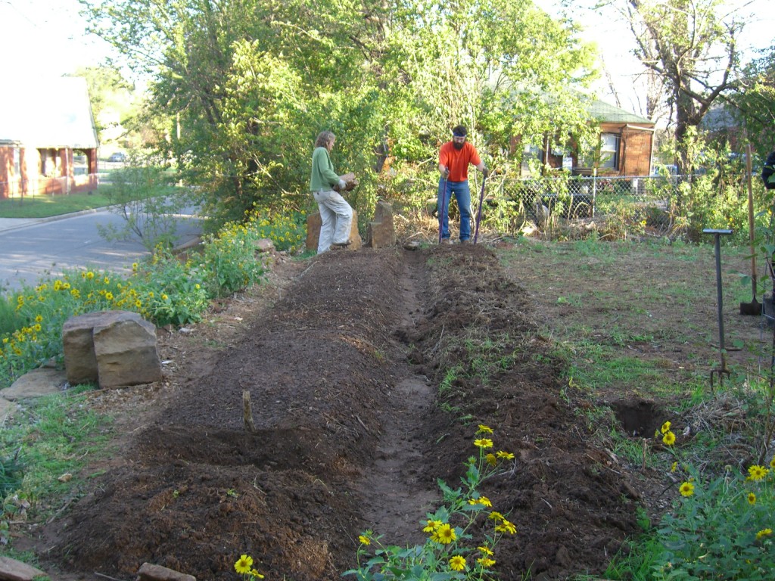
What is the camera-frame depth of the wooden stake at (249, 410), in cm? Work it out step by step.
Opposite edges: (244, 390), (250, 431)
Real size parallel to the image plane ≈ 23.0 cm
Apparent size = sqrt((250 - 244)^2 + (431 - 390)^2) = 41 px
Focal length ≈ 730 px
Distance = focal length * real size / apparent size = 730 * 23.0 / 41 = 409.5 cm
